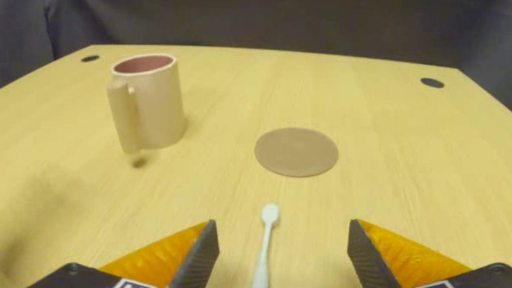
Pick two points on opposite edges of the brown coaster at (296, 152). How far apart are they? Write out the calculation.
True span ≈ 9.0 cm
Edge pixels: (254, 152), (338, 152)
Span in the image = 338 - 254 = 84 px
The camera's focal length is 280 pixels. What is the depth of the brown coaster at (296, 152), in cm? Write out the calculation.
Depth = focal length * true span / span in the image = 280 * 9.0 / 84 = 30.0 cm
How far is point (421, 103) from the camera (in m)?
0.431
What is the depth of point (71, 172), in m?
0.228
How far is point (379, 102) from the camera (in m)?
0.427
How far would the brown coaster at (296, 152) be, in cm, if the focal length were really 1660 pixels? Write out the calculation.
Depth = focal length * true span / span in the image = 1660 * 9.0 / 84 = 177.9 cm
